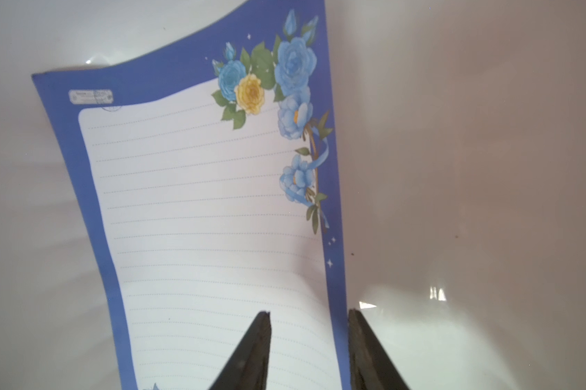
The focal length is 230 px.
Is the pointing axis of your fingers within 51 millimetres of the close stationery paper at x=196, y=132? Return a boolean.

False

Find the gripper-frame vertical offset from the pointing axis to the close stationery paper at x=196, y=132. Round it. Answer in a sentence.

For the arm to point straight at the close stationery paper at x=196, y=132, its up/down shift in the tool frame is 6 centimetres up.

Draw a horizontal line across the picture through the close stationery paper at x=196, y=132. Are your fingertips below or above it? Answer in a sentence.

In the picture, the fingertips are below the close stationery paper at x=196, y=132.

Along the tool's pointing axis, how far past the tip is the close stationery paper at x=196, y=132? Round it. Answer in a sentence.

The remaining forward travel before the fingers are even with the close stationery paper at x=196, y=132 is 6 centimetres.

